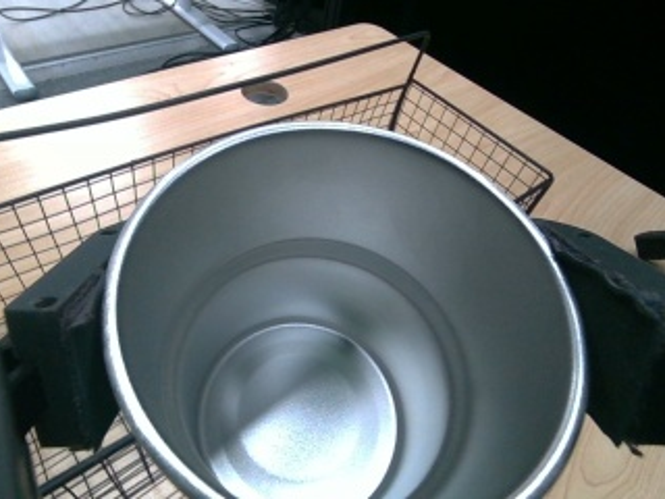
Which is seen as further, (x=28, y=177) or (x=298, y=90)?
(x=298, y=90)

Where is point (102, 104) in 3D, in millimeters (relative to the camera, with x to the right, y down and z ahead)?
(-218, -137, 413)

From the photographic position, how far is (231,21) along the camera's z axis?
182.1cm

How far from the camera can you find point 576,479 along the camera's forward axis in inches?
10.33

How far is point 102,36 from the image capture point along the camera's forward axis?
1548mm

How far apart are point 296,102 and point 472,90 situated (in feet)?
0.75

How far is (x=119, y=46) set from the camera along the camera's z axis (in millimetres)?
1547

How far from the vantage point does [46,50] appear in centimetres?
143.6

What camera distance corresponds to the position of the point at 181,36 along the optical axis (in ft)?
5.48

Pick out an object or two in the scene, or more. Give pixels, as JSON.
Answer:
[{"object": "cup", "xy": [339, 323]}]

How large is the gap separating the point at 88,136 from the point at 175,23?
62.40 inches

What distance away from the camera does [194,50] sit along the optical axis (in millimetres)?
1670

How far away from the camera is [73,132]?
0.38 m

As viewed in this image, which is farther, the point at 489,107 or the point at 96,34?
the point at 96,34

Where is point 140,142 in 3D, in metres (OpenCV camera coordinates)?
(-0.169, -0.094, 0.386)

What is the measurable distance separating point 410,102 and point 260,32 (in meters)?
1.57

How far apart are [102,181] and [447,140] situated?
33.1 centimetres
